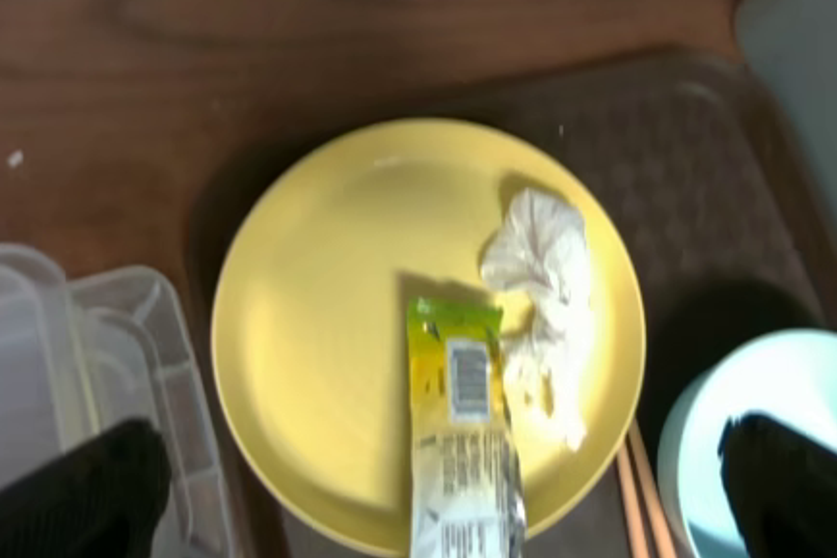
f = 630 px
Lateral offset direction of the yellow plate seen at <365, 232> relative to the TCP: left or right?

Left

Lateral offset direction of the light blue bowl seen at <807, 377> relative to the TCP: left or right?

Right

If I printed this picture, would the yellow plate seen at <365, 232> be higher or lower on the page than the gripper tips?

Higher

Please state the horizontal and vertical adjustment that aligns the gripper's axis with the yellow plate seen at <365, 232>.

3.4 centimeters left / 5.8 centimeters down

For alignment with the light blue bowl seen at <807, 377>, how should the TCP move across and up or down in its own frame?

16.1 centimeters right / 10.6 centimeters down

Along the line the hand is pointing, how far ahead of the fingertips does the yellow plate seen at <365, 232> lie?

19.0 centimeters

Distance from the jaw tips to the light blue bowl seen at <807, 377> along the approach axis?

14.5 centimeters

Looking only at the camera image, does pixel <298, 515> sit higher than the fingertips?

No

